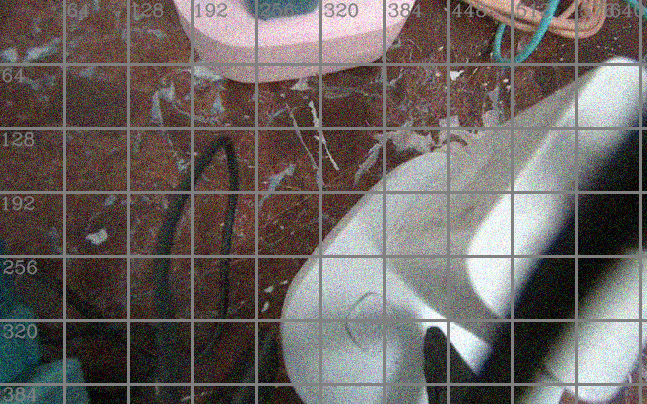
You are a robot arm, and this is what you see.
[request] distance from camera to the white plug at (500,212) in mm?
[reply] approx. 46 mm
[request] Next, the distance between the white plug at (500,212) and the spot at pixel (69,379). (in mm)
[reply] approx. 125 mm
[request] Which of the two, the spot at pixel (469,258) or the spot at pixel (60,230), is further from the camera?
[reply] the spot at pixel (60,230)
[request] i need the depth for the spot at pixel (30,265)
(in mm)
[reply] approx. 114 mm
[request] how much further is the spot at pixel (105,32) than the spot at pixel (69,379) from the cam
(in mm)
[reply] approx. 27 mm
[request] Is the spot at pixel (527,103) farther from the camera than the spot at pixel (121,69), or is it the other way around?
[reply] the spot at pixel (527,103)
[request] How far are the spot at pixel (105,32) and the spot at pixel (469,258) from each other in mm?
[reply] approx. 156 mm
